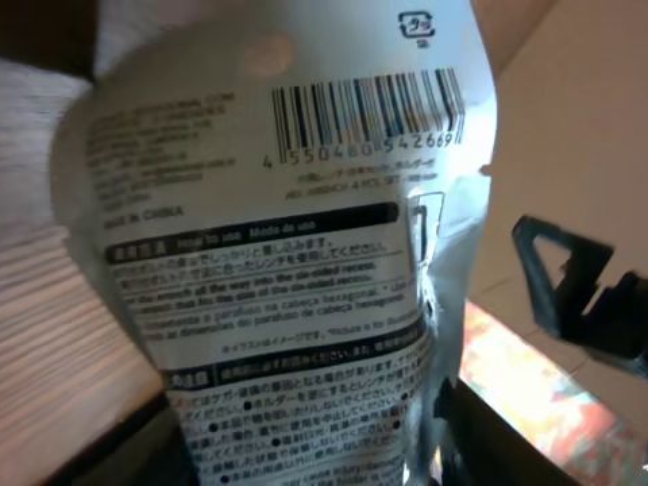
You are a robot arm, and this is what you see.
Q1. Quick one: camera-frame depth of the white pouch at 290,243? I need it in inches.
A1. 2.6 in

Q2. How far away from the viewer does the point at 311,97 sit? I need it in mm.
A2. 65 mm

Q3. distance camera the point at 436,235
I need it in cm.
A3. 7.3 cm

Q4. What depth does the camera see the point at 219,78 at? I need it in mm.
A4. 66 mm

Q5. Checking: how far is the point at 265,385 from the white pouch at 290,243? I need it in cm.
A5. 2.3 cm

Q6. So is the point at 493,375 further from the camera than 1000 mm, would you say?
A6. yes

